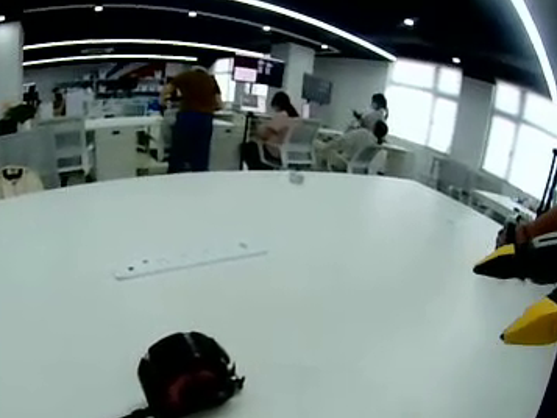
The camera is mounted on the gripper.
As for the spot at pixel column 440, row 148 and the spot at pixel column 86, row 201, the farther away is the spot at pixel column 440, row 148.
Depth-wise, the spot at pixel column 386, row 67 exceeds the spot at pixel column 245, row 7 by 0.94 m.
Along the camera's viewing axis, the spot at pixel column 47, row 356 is 0.29 m out.
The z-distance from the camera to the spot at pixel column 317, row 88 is 4.20 m.
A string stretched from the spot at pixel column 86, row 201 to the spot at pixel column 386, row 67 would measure 6.28 m.
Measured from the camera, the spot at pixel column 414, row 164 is 5.22 m away.
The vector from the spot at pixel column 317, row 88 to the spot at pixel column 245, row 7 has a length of 2.16 m.
